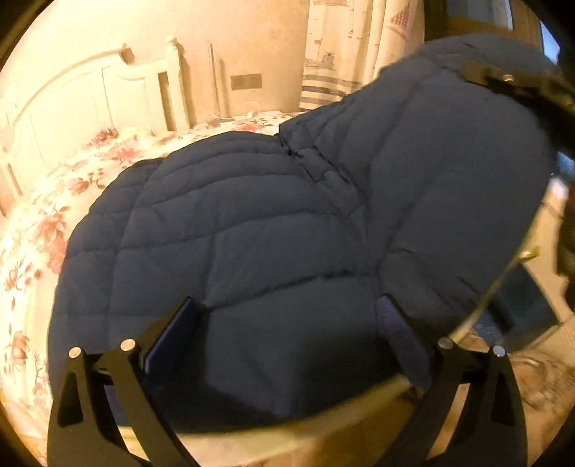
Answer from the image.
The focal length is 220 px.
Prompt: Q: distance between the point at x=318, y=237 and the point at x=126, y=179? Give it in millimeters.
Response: 226 millimeters

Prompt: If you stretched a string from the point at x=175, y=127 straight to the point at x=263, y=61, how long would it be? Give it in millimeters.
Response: 625 millimeters

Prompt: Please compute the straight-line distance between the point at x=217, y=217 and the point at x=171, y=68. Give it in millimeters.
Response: 1176 millimeters

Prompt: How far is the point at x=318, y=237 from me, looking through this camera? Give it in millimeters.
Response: 144 millimeters

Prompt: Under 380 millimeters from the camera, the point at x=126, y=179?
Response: yes

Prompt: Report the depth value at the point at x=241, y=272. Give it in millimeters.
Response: 125 millimeters

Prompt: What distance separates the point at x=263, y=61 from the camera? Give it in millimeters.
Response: 957 millimeters

